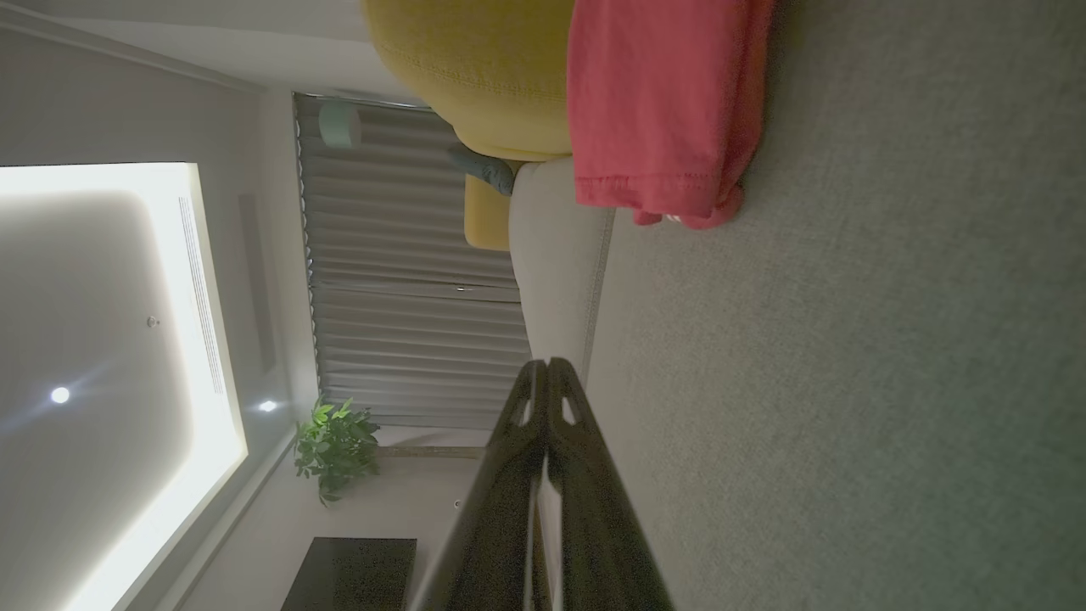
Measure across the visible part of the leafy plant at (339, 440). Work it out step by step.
Actual size ≈ 74.4 cm
Endpoints: (297, 470), (368, 421)
Size in pixels = √((368 - 297)² + (470 - 421)²) = 86 px
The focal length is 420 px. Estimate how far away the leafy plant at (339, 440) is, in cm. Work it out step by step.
Distance from the camera = focal length · actual size / size in pixels = 420 · 74.4 / 86 = 363.3 cm
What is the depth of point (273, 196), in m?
3.47
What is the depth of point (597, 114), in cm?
23.4
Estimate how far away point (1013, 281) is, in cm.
9.5
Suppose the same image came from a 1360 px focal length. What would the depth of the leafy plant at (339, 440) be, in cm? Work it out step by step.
Distance from the camera = focal length · actual size / size in pixels = 1360 · 74.4 / 86 = 1176.6 cm
